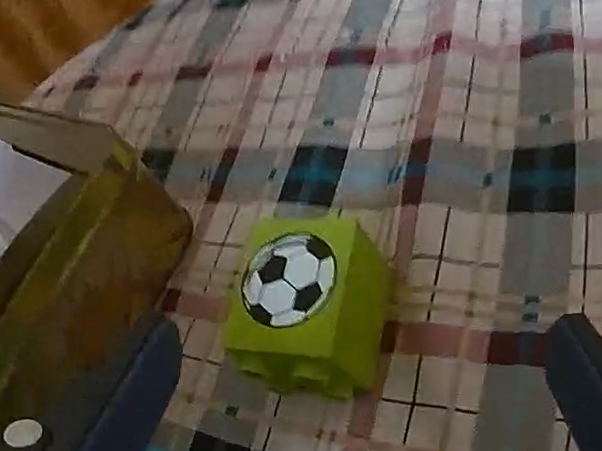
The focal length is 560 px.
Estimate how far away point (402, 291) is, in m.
0.159
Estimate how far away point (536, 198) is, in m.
0.162
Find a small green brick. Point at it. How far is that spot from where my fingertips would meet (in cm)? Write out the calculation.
Where the fingertips would meet: pixel (364, 323), depth ~ 12.9 cm
Small green brick: pixel (326, 353), depth ~ 12.4 cm
Ahead = object depth - fingertip depth = 12.4 - 12.9 = -0.5 cm
Right of the fingertips ~ -0.9 cm
Down from the fingertips ~ 0.6 cm
Distance = sqrt(ahead**2 + right**2 + down**2) = sqrt((-0.5)**2 + (-0.9)**2 + 0.6**2) = 1.2 cm
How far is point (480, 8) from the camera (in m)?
0.209
